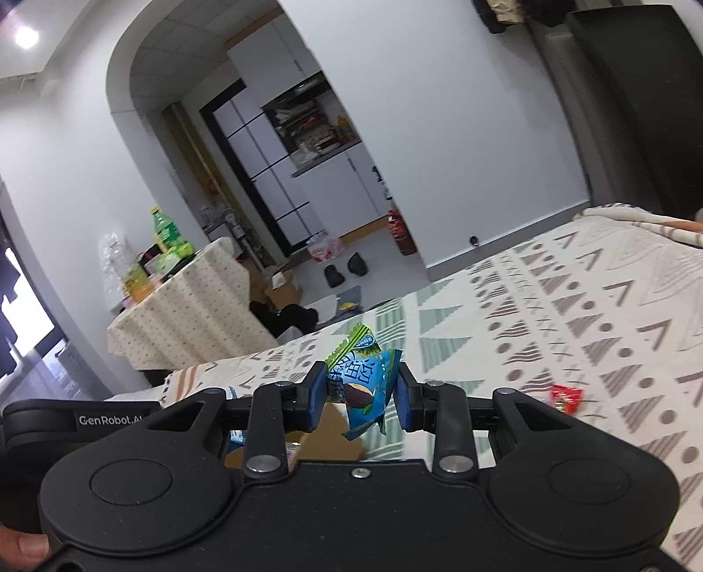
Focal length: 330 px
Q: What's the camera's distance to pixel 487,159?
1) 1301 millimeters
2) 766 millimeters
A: 1
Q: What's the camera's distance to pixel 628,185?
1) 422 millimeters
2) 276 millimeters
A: 1
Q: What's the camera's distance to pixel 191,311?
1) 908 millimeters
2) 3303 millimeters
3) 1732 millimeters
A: 1
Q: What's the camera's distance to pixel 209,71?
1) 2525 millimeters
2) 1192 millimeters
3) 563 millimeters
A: 1
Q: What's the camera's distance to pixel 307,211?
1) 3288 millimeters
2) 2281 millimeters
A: 1
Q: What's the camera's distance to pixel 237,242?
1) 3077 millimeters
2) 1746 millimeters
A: 1
